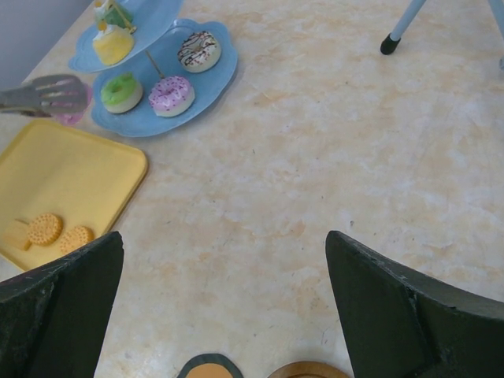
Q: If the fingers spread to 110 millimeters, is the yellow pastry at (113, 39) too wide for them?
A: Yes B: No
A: B
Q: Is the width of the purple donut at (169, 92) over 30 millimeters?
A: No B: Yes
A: B
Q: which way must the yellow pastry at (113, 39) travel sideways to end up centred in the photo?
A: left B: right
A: B
